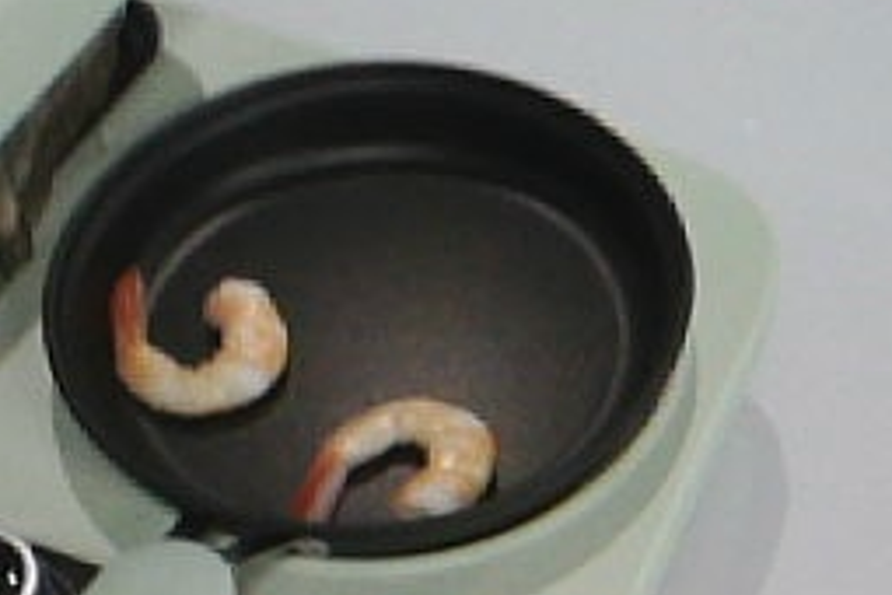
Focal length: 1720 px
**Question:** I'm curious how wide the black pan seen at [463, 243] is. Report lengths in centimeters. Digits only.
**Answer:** 16.1

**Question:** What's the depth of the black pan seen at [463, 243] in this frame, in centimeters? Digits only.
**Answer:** 48.5

